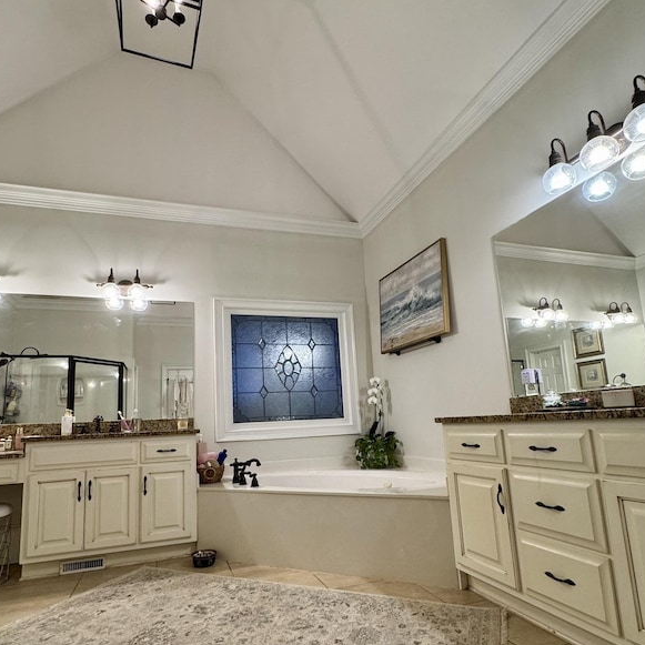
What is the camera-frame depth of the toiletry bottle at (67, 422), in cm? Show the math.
Edge pixels: (69, 409), (65, 436)
True span across the view: about 20.1 cm
Apparent span = sqrt((69 - 65)^2 + (436 - 409)^2) = 27 px
Focal length: about 480 px
Distance from the camera = focal length * true span / apparent span = 480 * 20.1 / 27 = 357.3 cm
